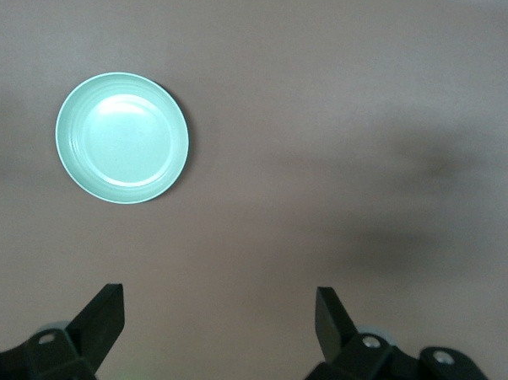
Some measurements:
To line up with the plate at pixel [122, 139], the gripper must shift left.
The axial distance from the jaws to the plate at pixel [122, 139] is 35.8 centimeters.
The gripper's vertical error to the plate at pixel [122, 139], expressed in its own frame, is 9.7 centimeters up.
